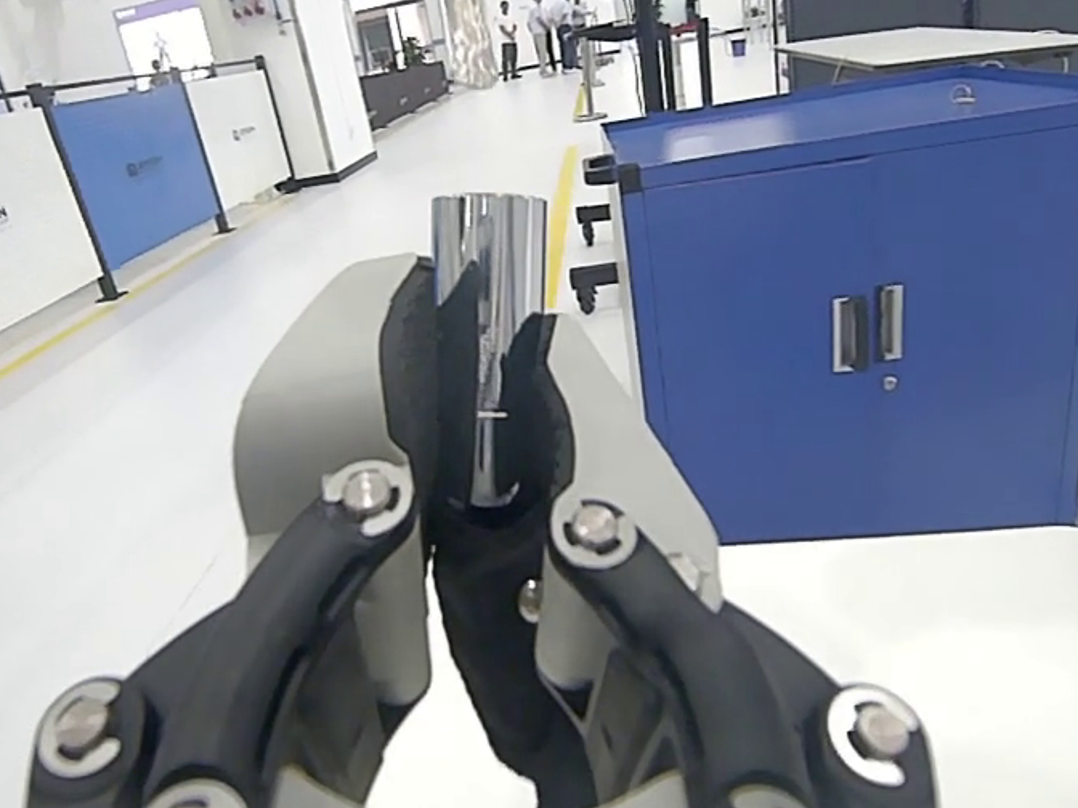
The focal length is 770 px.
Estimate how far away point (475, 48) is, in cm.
13.1
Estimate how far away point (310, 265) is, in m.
4.046
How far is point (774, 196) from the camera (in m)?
0.995
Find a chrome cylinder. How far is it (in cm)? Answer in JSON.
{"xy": [485, 241], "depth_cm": 12.0}
